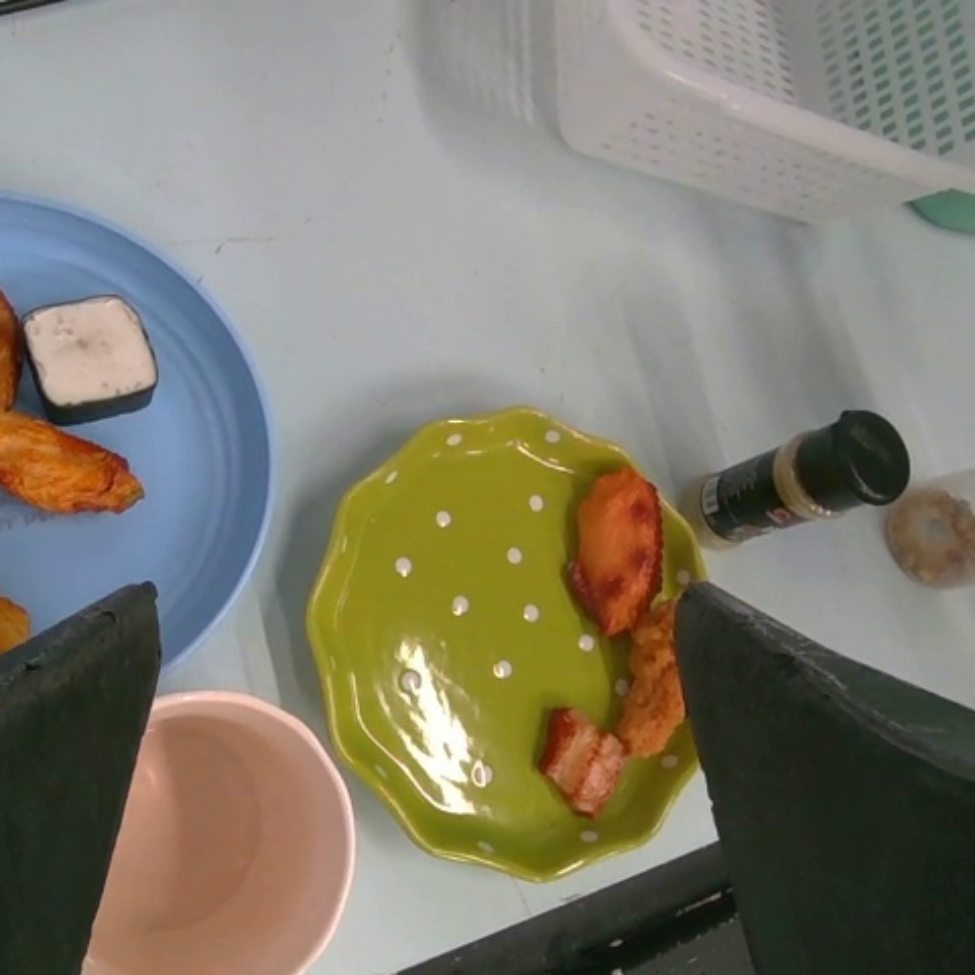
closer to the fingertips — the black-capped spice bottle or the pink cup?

The pink cup

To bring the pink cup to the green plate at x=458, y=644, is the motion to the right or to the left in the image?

Right

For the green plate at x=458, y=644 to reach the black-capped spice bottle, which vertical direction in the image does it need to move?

Up

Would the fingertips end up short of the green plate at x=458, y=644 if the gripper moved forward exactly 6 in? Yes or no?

No

